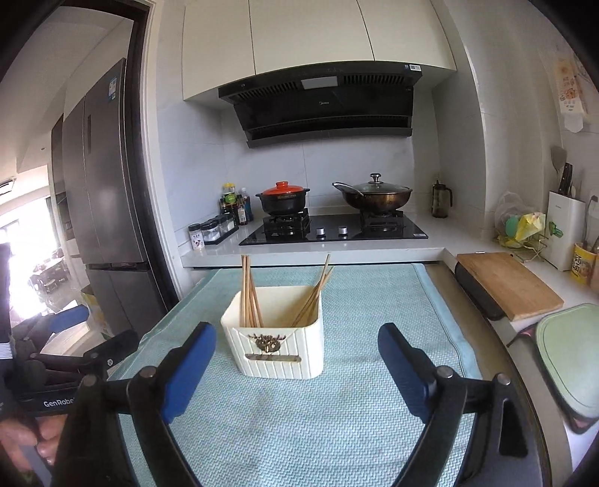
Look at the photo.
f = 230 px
As seen in the photo, which lies farther from the camera: the wooden cutting board at <485, 268> or the red-lidded pot at <285, 198>? Answer: red-lidded pot
Can you measure the red-lidded pot at <285, 198> to the wooden cutting board at <485, 268> in inches? Just the number. Answer: 31.4
6 inches wide hole, the red-lidded pot at <285, 198> pass or not
Answer yes or no. Answer: No
